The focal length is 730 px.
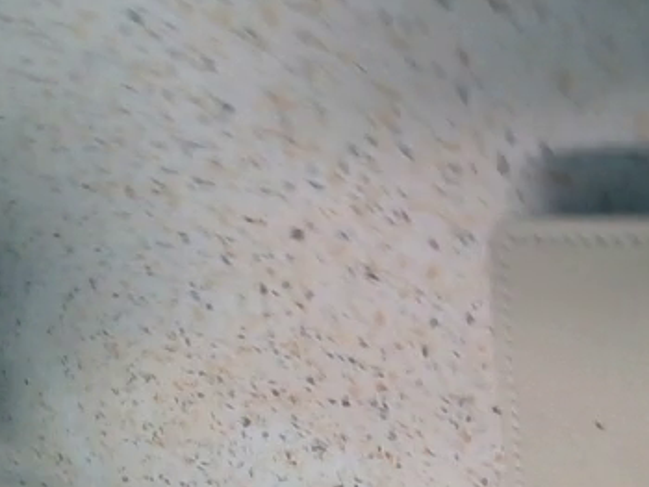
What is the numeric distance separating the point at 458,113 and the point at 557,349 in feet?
0.169

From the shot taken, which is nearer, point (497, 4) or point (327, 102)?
point (497, 4)

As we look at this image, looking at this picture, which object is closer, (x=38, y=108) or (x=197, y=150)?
(x=197, y=150)

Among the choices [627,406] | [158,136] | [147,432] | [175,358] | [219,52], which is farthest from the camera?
[147,432]

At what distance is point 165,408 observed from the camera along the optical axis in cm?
25.5

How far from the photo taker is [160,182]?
221 mm

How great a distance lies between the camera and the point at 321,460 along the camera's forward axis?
20.7 centimetres

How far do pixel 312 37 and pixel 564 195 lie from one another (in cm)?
6.9

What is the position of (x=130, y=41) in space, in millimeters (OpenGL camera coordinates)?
(-52, 55, -211)

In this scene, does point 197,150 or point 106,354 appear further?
point 106,354

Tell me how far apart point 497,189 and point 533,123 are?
16 millimetres

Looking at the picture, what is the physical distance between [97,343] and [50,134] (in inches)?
2.93

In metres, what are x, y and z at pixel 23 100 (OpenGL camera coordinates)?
(-0.097, 0.046, -0.258)

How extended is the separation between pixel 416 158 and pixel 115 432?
7.23 inches

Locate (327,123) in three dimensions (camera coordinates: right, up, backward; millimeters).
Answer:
(1, 28, -172)

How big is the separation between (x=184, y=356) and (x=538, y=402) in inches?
5.10

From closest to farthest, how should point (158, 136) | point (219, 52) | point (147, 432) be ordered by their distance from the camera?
point (219, 52)
point (158, 136)
point (147, 432)

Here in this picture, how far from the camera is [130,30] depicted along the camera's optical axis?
8.27 inches

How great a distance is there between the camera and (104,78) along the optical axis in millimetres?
224

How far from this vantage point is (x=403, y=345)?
17.4 cm

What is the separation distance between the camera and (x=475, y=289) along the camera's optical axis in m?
0.156

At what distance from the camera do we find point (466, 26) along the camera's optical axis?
142 millimetres

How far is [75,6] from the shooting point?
223mm
